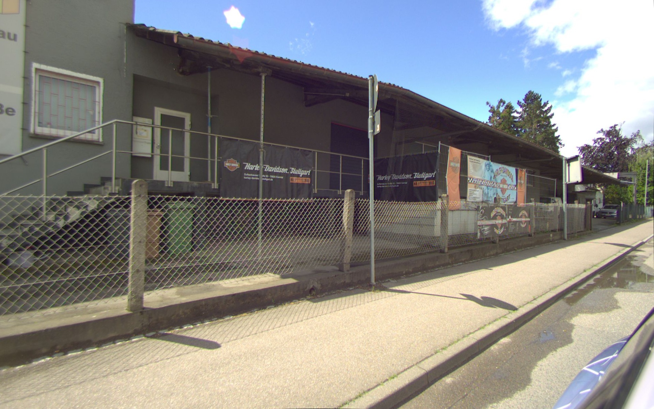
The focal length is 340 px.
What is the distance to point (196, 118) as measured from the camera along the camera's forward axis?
9541mm

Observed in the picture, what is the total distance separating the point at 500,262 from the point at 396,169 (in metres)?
3.85

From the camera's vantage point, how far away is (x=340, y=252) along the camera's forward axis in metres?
7.64

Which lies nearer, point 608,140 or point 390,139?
point 390,139

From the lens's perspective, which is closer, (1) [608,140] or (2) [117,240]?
(2) [117,240]

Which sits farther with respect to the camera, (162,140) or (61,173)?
(162,140)

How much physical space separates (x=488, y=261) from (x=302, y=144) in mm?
6602

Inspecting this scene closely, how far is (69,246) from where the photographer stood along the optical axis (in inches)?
284

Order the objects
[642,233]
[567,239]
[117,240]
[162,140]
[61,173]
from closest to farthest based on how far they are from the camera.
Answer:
[117,240] < [61,173] < [162,140] < [567,239] < [642,233]

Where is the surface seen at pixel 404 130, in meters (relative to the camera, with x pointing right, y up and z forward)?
(3.70, 3.06, 15.32)

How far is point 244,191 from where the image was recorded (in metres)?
8.14

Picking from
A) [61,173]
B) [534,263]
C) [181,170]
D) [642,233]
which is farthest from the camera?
[642,233]

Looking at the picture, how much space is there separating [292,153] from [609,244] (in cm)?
1194

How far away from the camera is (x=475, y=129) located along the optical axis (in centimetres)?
1462

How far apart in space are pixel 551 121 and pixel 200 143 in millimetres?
70503

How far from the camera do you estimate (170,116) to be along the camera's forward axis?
10.5 m

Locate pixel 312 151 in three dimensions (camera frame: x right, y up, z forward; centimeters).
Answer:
(-28, 133, 957)

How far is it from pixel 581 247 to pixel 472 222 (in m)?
3.80

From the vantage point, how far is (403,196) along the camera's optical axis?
397 inches

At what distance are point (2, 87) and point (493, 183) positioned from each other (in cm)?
1315

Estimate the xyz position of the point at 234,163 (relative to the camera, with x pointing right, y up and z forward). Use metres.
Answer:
(-2.08, 0.85, 7.97)

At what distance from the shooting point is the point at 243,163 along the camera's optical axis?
8094mm

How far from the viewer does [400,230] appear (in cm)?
1023
